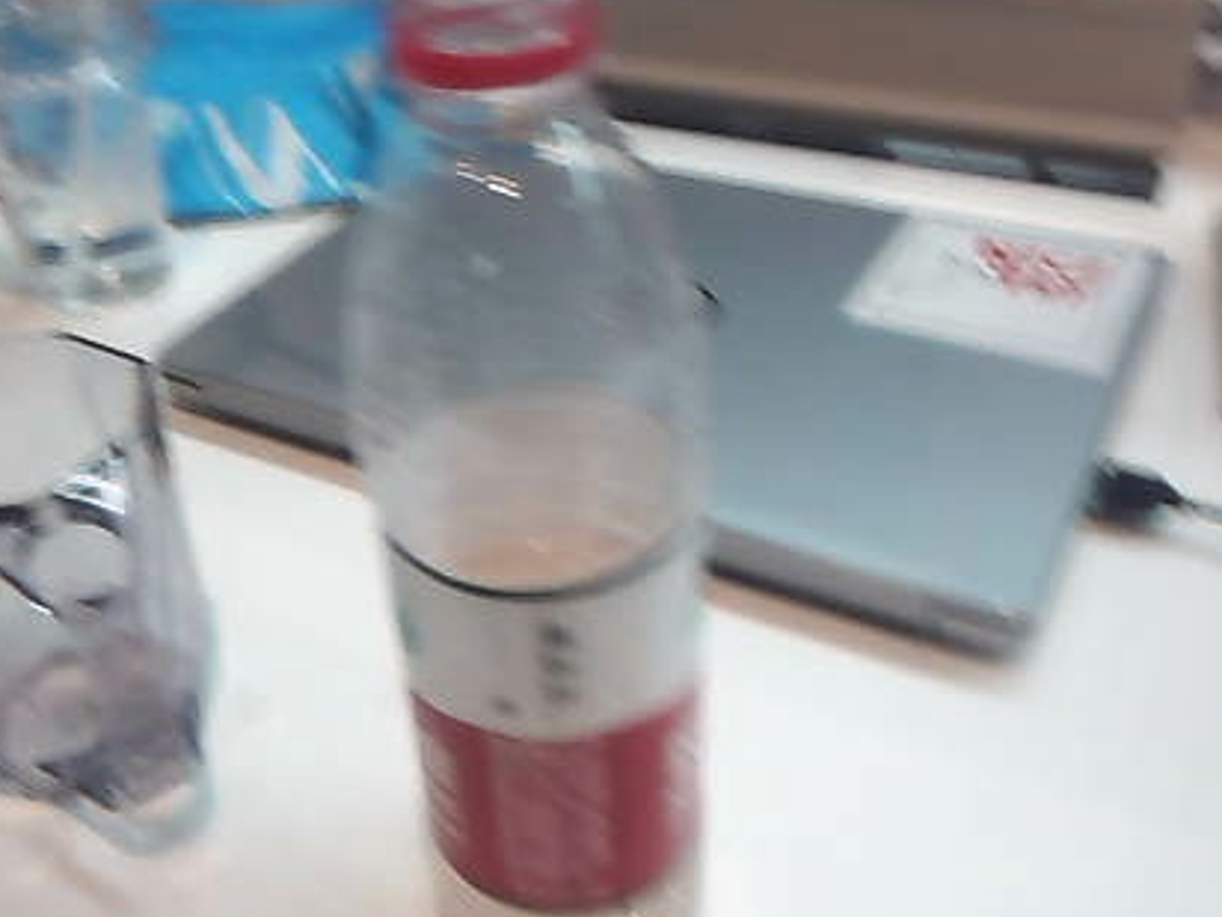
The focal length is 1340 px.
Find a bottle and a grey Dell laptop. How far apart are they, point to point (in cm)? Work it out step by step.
Bottle: pixel (526, 348), depth ≈ 21.3 cm
Grey Dell laptop: pixel (923, 369), depth ≈ 46.2 cm
Offset in the image plane ≈ 13.8 cm
Depth offset = 46.2 - 21.3 = 24.9 cm
Distance = √(offset in the image plane² + depth offset²) = √(13.8² + 24.9²) = 28.5 cm
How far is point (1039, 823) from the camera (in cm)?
33.7
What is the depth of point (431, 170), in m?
0.210
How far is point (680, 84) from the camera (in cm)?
74.3
